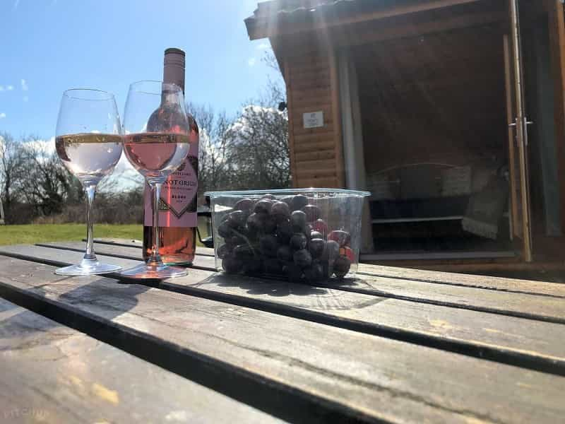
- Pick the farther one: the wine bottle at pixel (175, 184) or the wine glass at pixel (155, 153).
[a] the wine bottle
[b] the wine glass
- a
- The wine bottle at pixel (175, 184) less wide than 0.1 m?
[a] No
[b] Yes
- b
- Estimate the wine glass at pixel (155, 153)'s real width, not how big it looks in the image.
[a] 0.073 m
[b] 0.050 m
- a
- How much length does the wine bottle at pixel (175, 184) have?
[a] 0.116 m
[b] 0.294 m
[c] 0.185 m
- b
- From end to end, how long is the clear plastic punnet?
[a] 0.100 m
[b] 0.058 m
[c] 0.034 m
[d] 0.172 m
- d
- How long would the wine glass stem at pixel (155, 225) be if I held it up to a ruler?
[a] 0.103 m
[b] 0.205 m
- a
